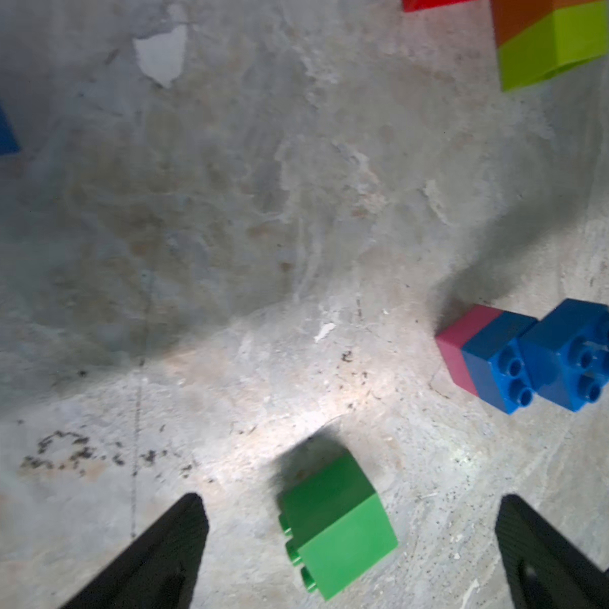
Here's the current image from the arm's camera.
Which edge should a side-to-side scan start from, left or right, if the blue brick at x=491, y=351 is meant to come after the green brick at x=335, y=523?

Left

Going sideways from the left border of the picture to the green brick at x=335, y=523, would the path cross the blue brick at x=491, y=351's horizontal position?

No

